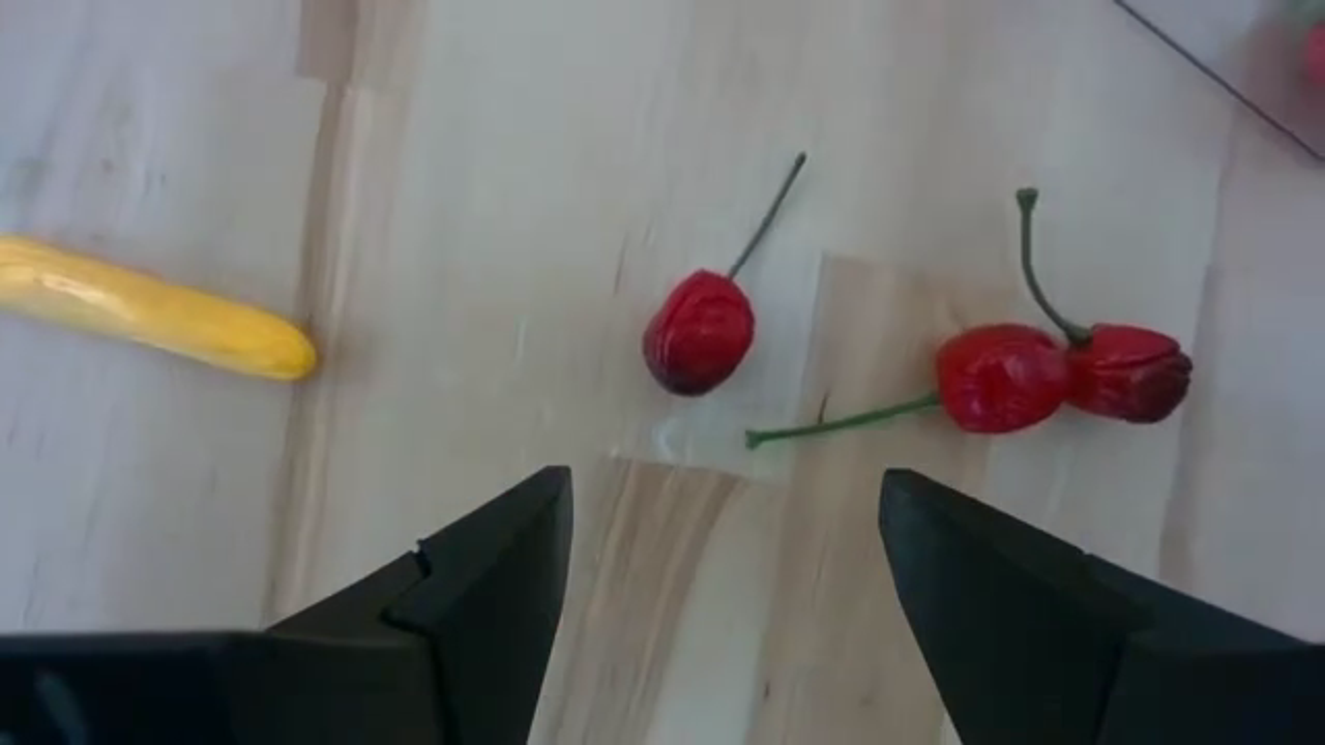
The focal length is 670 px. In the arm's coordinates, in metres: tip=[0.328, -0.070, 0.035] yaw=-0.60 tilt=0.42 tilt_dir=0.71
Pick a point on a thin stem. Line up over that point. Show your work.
Thin stem: at (756, 239)
Where the gripper would land: (700, 479)
Gap right in the image ~ 0.012 m
Gap up in the image ~ 0.050 m
Image right, in the arm's axes = (cos(yaw), sin(yaw)) = (cos(-0.60), sin(-0.60)) = (0.825, -0.565)
Image up, in the arm's axes = (-sin(yaw), cos(yaw)) = (0.565, 0.825)
Move = gap right * image right + gap up * image up = 0.012 * (0.825, -0.565) + 0.050 * (0.565, 0.825) = (0.038, 0.034) m
New position = tip + move = (0.328, -0.070) + (0.038, 0.034) = (0.366, -0.036) m
Distance to move = sqrt(0.038**2 + 0.034**2) = 0.051 m
Already lined up (within 0.02 m)? 0.051 >= 0.02, so no
